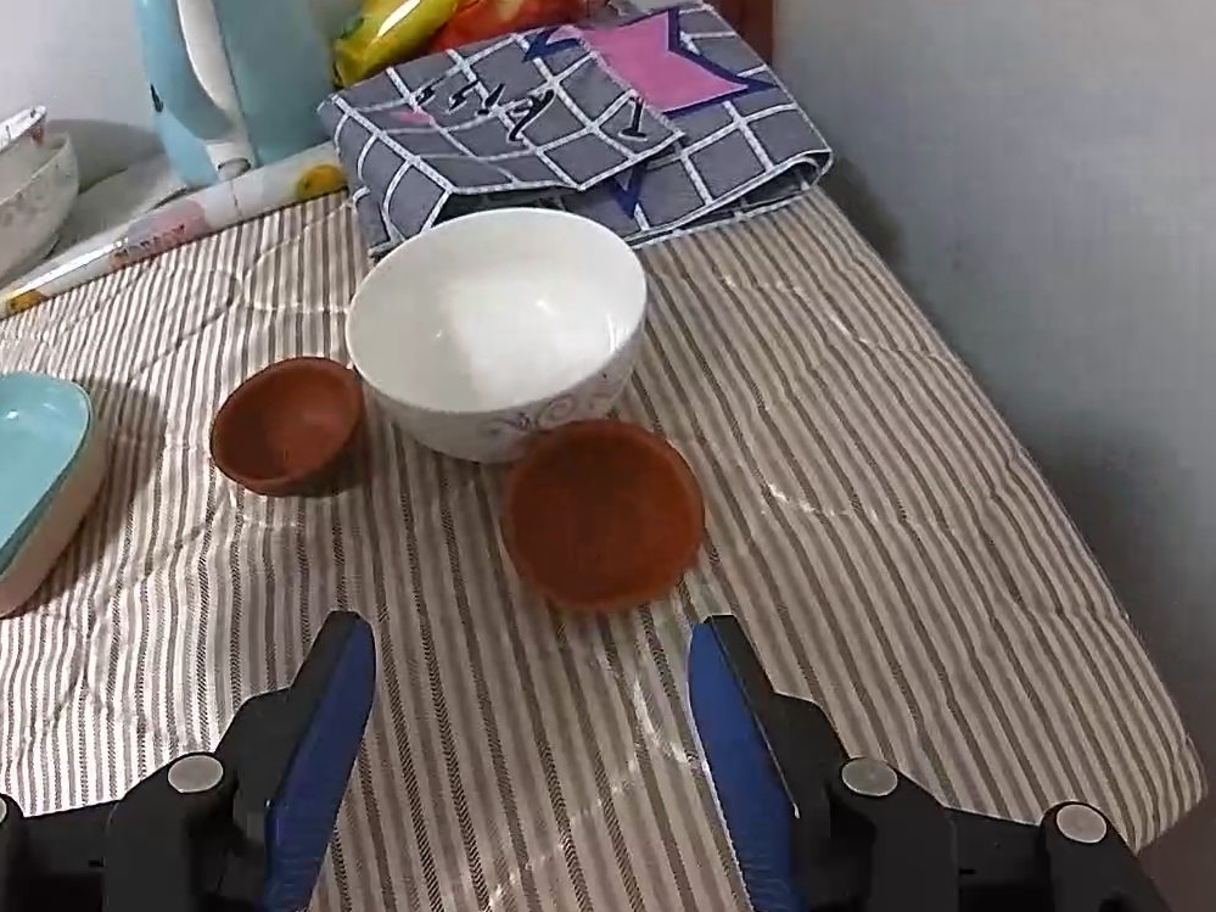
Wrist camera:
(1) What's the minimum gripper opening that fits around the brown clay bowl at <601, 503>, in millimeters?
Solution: Around 71 mm, I'd say.
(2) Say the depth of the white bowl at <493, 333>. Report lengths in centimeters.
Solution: I'd say 33.8 cm.
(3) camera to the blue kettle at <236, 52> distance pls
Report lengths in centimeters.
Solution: Close to 42.9 cm.
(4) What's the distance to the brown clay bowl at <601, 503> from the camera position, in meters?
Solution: It's roughly 0.275 m from the lens.
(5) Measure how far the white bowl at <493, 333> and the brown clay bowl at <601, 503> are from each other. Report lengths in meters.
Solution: It comes to 0.105 m.
